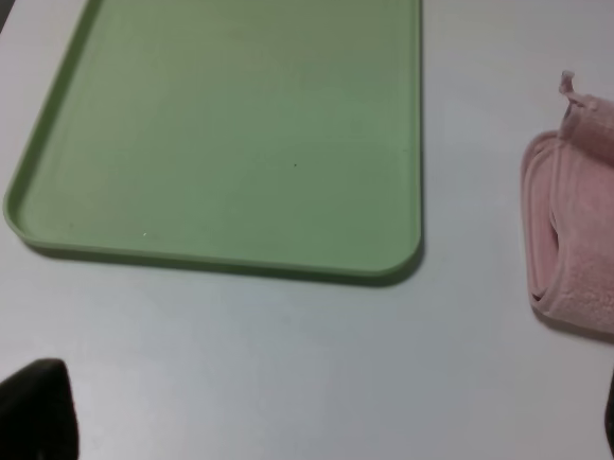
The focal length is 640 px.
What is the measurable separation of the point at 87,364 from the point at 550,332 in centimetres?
26.0

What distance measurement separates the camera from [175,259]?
0.386m

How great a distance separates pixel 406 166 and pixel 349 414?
17.4cm

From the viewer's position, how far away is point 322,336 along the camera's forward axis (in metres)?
0.366

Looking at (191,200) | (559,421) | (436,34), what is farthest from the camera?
(436,34)

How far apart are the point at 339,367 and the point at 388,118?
19.0 cm

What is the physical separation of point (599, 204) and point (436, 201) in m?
0.097

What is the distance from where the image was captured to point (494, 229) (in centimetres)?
41.1

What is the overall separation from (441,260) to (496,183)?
74 mm

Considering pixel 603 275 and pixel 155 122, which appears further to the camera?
pixel 155 122

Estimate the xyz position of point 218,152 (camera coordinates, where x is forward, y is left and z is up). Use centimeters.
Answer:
(43.6, 5.9, 5.3)

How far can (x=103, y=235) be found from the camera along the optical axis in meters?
0.396

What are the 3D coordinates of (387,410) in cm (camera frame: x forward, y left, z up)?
(34.4, -4.3, -9.6)

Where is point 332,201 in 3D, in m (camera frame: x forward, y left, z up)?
(0.416, -0.016, 0.018)

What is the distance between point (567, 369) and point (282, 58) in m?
0.292

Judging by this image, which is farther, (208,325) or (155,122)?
(155,122)

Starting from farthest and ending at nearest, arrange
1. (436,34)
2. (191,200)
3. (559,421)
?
(436,34) → (191,200) → (559,421)

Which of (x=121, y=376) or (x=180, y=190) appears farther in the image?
(x=180, y=190)

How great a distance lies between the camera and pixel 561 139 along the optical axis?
1.373 ft

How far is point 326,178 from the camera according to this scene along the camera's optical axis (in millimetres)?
427

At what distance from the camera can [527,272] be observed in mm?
387

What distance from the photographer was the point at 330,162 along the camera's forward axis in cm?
43.4

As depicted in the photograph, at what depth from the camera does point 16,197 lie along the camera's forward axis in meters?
0.407
